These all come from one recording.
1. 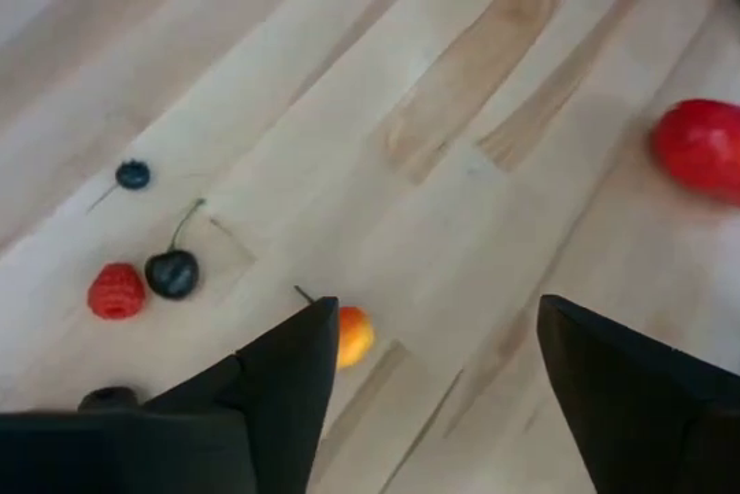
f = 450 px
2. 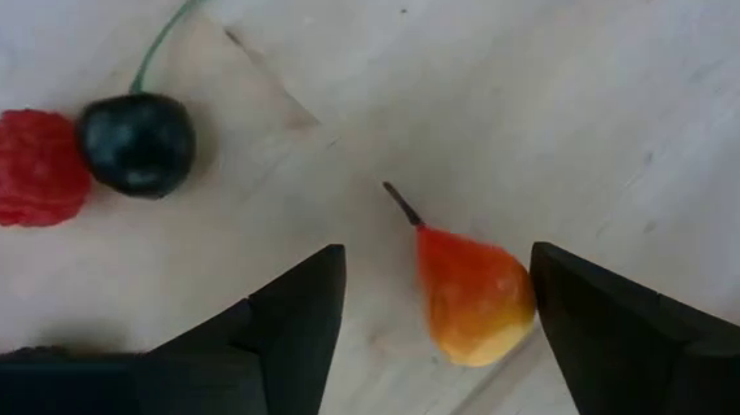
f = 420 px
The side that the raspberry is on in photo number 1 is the left.
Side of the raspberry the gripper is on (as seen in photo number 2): right
